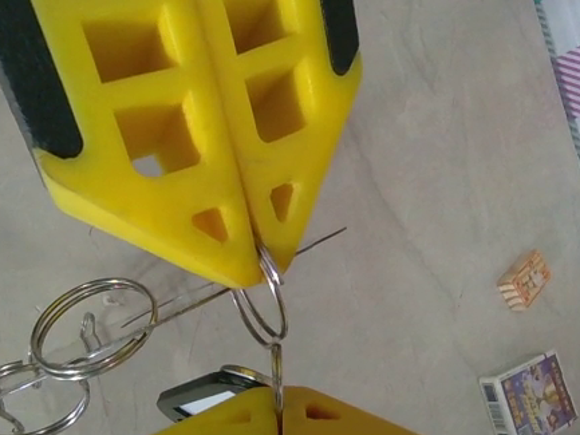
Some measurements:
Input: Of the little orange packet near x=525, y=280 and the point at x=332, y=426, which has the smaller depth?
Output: the point at x=332, y=426
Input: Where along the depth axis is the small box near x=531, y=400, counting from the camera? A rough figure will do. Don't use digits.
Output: forty-one centimetres
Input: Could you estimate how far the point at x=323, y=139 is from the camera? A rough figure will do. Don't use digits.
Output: eight centimetres
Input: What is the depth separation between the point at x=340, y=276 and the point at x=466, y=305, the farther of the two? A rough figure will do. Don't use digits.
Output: seven centimetres
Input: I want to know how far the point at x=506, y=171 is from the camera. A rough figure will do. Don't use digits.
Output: fifty-two centimetres
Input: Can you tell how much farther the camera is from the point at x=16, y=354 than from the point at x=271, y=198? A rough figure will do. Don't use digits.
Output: fifteen centimetres
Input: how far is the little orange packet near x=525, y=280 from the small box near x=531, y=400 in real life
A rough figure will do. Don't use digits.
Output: ten centimetres
